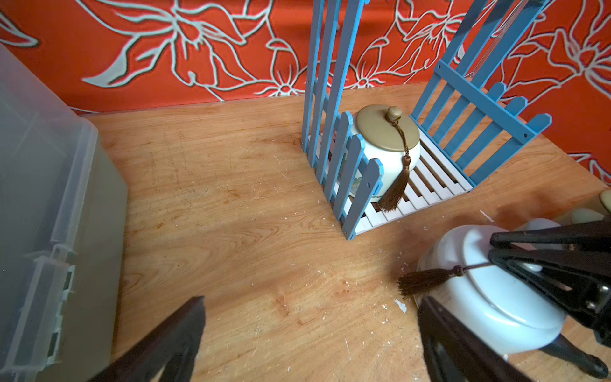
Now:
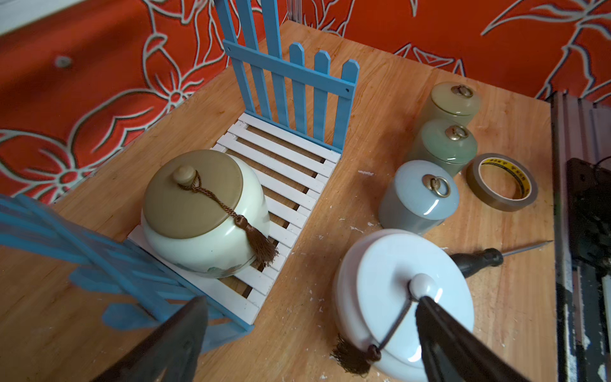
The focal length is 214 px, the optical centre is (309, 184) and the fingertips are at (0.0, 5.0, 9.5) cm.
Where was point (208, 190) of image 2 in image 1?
[401, 129]
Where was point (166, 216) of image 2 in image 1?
[369, 126]
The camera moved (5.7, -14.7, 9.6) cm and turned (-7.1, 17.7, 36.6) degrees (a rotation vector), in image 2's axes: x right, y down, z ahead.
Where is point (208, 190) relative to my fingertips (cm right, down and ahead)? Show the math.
In image 1: (401, 129)
Lens distortion: small
Corrected for the turn = (401, 129) rotated by (7.1, -17.7, -36.6) degrees = (279, 80)
Disparity in y = 80 − 190 = -110 px
Pixels from centre = 80 − 184 = -104 px
Depth = (focal length × move down − pixels from centre × move ahead) ÷ disparity = (214 × (-14.7) − (-104) × 9.6) ÷ (-110) = (-3145.8 − (-998.4)) ÷ (-110) = -2147.4 ÷ (-110) = 19.5 cm
Right of the camera = (x − centre x) × depth ÷ focal length = (208 − 309) × 19.5 ÷ 214 = -9.2 cm
Down from the camera = (y − centre y) × depth ÷ focal length = (190 − 184) × 19.5 ÷ 214 = 0.5 cm
Offset = (right, down, depth) − fingertips = (-9.2, 0.5, 19.5) − (0.0, 5.0, 9.5) = (-9.2, -4.5, 10.0) cm
Is that point where the fingertips would close? no
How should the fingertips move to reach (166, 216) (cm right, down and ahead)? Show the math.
In image 1: (369, 126)
Lens distortion: small
Corrected for the turn = (369, 126) rotated by (7.1, -17.7, -36.6) degrees = (251, 94)
Disparity in y = 94 − 216 = -122 px
Pixels from centre = 94 − 184 = -90 px
Depth = (focal length × move down − pixels from centre × move ahead) ÷ disparity = (214 × (-14.7) − (-90) × 9.6) ÷ (-122) = (-3145.8 − (-864)) ÷ (-122) = -2281.8 ÷ (-122) = 18.7 cm
Right of the camera ≈ -12.4 cm
Down from the camera ≈ 2.6 cm
Offset = (right, down, depth) − fingertips = (-12.4, 2.6, 18.7) − (0.0, 5.0, 9.5) = (-12.4, -2.4, 9.2) cm
Is that point where the fingertips would close? no
